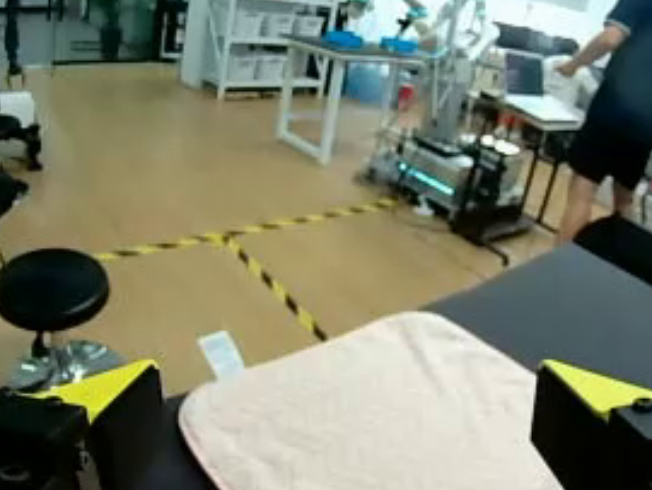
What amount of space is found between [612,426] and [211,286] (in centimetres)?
173.7

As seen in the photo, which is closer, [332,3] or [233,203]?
[233,203]

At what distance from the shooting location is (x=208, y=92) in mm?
3813

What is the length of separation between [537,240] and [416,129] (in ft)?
3.022

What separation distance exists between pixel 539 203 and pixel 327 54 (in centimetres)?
150.8

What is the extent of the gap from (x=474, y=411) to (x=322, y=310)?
51.07 inches

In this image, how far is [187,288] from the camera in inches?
67.21

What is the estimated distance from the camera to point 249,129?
3222 millimetres

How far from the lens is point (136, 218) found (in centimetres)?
204.2

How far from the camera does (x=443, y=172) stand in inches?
96.60

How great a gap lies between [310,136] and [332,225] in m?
1.121

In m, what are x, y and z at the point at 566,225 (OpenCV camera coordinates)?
(0.967, -0.057, 1.911)

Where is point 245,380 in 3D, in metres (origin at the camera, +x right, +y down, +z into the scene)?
(-0.073, 0.123, 0.449)

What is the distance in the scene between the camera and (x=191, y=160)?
2.652m

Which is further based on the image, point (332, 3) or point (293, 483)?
point (332, 3)

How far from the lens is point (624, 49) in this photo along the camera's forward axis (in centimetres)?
157.8

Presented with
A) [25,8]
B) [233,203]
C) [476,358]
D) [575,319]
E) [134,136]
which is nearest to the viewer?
[476,358]

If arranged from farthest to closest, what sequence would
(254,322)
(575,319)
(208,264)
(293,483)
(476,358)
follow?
1. (208,264)
2. (254,322)
3. (575,319)
4. (476,358)
5. (293,483)

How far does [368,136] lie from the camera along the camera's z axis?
3473mm

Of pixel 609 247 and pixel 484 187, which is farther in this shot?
pixel 484 187

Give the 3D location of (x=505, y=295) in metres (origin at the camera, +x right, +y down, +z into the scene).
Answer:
(0.236, 0.071, 0.648)

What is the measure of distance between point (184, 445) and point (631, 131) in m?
1.867

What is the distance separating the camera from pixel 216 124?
126.72 inches
